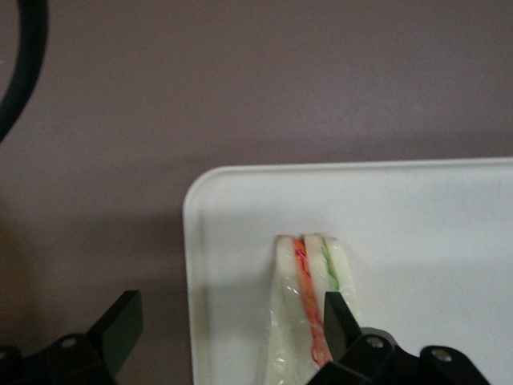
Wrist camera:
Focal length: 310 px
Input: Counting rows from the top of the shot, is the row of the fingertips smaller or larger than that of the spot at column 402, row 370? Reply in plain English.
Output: The row number is smaller for the fingertips.
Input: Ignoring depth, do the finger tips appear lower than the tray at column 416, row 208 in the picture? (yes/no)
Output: Yes.
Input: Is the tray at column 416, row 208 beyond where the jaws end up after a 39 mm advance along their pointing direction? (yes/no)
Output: Yes.
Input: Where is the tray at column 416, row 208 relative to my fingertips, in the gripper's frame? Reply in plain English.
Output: Using the gripper's own axes, the move from the fingertips to the tray at column 416, row 208 is 13.1 cm to the right, 3.1 cm up and 7.4 cm forward.
